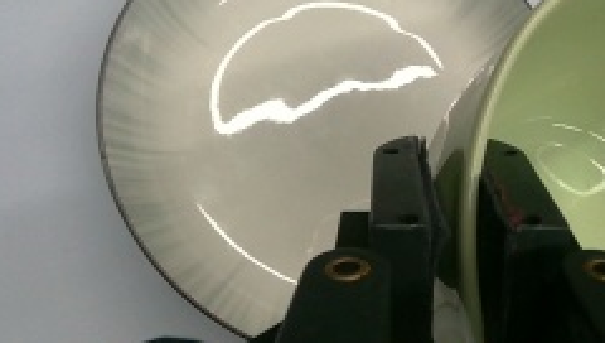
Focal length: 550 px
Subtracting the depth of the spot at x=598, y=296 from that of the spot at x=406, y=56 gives 6.9 inches.
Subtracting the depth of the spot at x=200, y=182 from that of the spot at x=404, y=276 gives -5.1 inches.
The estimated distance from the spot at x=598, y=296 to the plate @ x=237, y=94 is 6.9 inches.
